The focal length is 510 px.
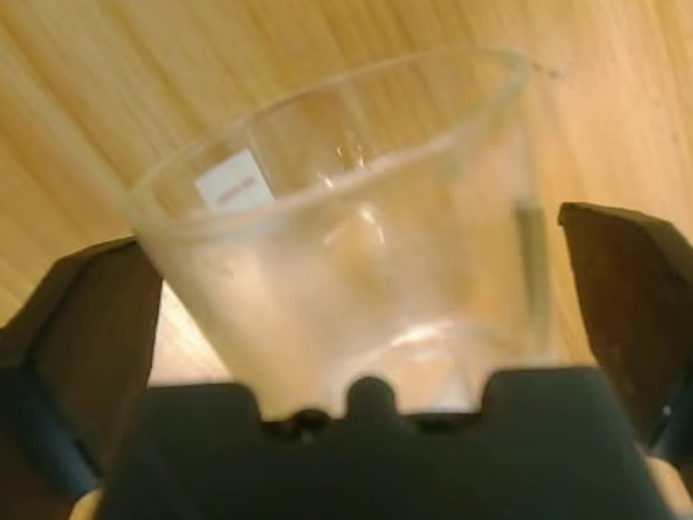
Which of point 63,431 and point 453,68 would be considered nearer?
point 63,431

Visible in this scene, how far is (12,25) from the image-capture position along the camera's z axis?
106 mm

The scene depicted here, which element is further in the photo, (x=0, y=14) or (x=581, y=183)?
(x=581, y=183)

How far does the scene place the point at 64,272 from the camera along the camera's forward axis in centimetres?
8.9

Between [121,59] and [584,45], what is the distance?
114 millimetres

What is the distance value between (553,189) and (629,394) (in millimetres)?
74

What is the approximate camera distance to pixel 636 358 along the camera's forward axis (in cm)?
8.9

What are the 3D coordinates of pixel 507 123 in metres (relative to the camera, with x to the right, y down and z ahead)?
(0.043, -0.037, 0.137)

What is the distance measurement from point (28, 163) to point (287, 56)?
0.064 m

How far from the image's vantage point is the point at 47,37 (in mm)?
109

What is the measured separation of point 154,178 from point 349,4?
0.201ft

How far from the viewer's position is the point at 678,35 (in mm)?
137

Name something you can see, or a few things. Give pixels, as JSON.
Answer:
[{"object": "small clear glass tumbler", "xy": [355, 237]}]

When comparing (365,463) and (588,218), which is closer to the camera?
(365,463)

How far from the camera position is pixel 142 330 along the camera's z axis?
0.345 ft

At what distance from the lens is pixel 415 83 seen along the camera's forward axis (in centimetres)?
12.8

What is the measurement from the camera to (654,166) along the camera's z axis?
0.152 metres

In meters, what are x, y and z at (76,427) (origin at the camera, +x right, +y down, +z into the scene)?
(-0.041, 0.026, 0.080)
